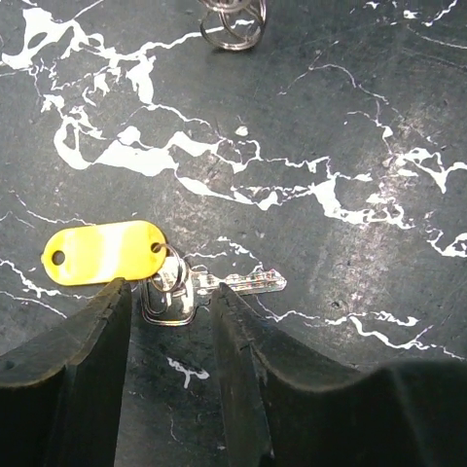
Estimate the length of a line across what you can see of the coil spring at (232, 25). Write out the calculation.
Real size ≈ 2.5 cm
Endpoints: (199, 25), (264, 25)
Size in the image = 264 − 199 = 65 px
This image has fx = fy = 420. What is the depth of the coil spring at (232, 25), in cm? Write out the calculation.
Distance from the camera = focal length × real size ÷ size in the image = 420 × 2.5 ÷ 65 = 16.2 cm
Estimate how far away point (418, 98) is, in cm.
14.9
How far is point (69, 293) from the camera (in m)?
0.16
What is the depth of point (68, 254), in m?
0.16
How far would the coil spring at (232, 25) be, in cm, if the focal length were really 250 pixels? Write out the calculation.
Distance from the camera = focal length × real size ÷ size in the image = 250 × 2.5 ÷ 65 = 9.6 cm
